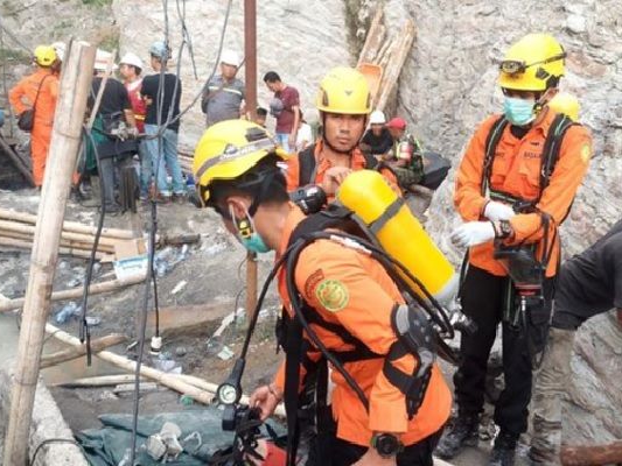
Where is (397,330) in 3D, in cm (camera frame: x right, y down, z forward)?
(30, 33, 230)

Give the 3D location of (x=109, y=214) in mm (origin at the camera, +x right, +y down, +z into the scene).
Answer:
(-2885, -259, 9679)

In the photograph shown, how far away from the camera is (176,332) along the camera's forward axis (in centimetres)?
711

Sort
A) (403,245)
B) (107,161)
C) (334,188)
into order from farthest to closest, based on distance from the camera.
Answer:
1. (107,161)
2. (334,188)
3. (403,245)

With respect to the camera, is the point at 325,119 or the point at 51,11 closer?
the point at 325,119

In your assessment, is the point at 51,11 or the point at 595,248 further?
the point at 51,11

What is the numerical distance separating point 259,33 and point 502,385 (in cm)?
1120

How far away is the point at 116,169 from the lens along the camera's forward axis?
9.73 m

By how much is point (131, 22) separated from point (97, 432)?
12.5 m

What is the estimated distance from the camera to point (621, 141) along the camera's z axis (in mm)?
5788

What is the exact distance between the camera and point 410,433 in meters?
2.61

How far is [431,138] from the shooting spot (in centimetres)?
1214

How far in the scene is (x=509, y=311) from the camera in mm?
3849

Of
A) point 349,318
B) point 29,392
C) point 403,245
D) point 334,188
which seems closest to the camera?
point 349,318

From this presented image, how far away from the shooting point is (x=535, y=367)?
13.1ft

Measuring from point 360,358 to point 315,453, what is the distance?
737 mm

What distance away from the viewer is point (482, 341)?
409 cm

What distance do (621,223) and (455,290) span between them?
5.52ft

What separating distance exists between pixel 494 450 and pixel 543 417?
381 millimetres

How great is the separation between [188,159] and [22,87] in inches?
129

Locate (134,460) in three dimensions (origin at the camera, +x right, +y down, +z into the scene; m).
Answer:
(-0.95, 1.23, 3.64)

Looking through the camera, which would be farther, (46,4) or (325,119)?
(46,4)

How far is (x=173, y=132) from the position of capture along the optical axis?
33.4ft
